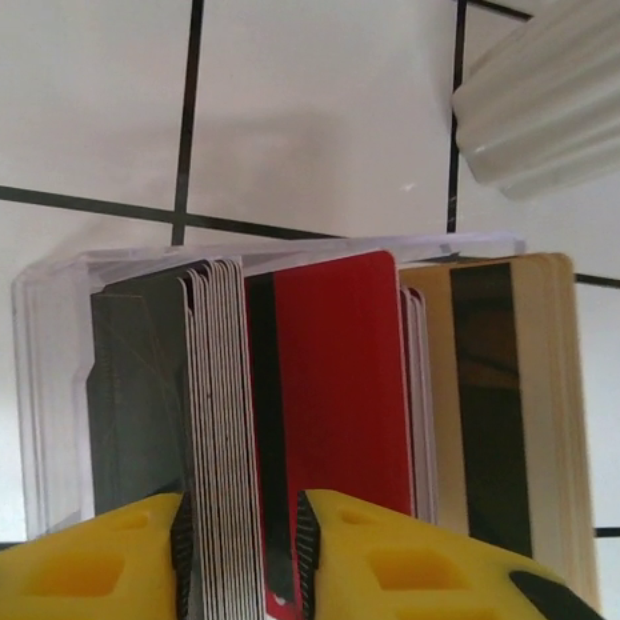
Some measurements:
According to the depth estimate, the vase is 154 millimetres from the camera.
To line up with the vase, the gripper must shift right.
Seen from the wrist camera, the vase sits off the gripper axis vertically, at 62 millimetres up.
